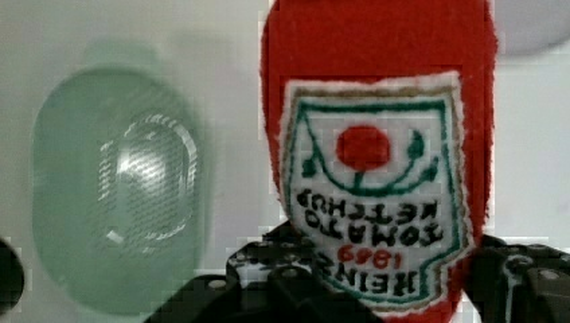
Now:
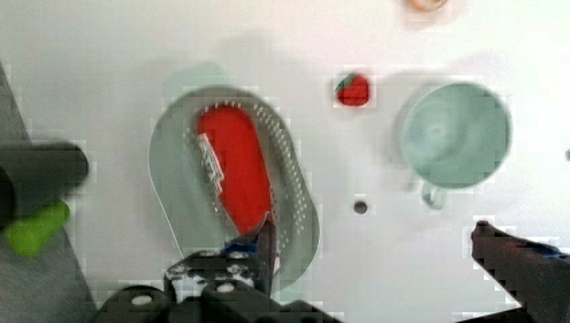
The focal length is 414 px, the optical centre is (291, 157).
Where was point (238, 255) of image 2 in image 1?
on the gripper
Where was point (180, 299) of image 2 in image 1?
on the gripper
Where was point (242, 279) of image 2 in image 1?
on the gripper
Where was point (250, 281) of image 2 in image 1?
on the gripper
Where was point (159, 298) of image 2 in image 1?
on the gripper
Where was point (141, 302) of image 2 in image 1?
on the gripper
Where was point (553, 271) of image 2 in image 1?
on the gripper
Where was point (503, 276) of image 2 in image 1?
on the gripper
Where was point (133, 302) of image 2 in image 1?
on the gripper
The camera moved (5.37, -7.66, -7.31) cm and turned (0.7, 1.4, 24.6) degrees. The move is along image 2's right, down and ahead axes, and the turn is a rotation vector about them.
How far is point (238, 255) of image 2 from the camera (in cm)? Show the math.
In image 1: it moves with the camera, so can't triangulate
Depth by eye ≈ 12.3 cm
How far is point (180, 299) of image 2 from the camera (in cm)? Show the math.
In image 1: it moves with the camera, so can't triangulate
Depth by eye ≈ 10.5 cm
